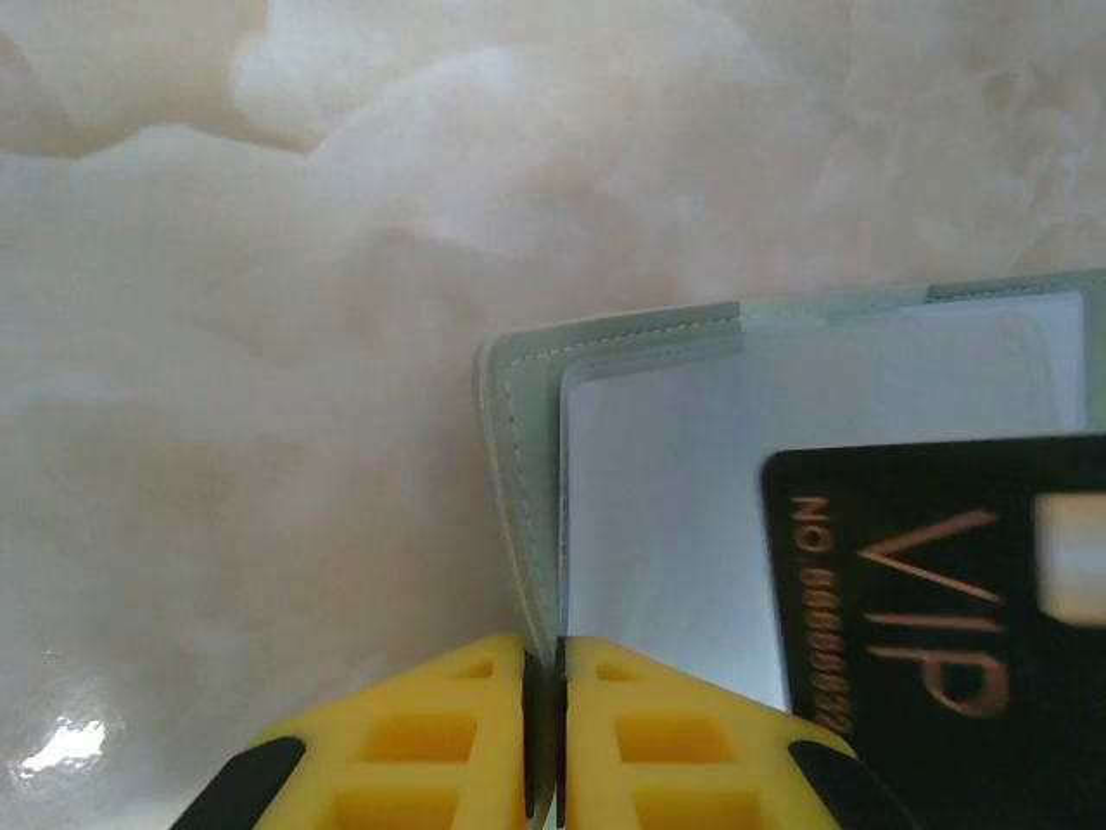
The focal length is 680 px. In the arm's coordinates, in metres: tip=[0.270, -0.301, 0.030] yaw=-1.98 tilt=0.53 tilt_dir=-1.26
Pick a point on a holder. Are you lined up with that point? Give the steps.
Holder: pixel (524, 453)
Going straight down, the gripper lands at: (508, 627)
Error right in the image ≈ 0.002 m
Error up in the image ≈ 0.027 m
Image right, in the arm's axes = (cos(yaw), sin(yaw)) = (cos(-1.98), sin(-1.98)) = (-0.398, -0.917)
Image up, in the arm's axes = (-sin(yaw), cos(yaw)) = (0.917, -0.398)
Move = error right × image right + error up × image up = 0.002 × (-0.398, -0.917) + 0.027 × (0.917, -0.398) = (0.024, -0.013) m
Target = tip + move = (0.270, -0.301) + (0.024, -0.013) = (0.294, -0.314) m
Distance to move = √(0.024² + (-0.013)²) = 0.027 m
Lined up (within 0.02 m)? 0.027 ≥ 0.02, so no
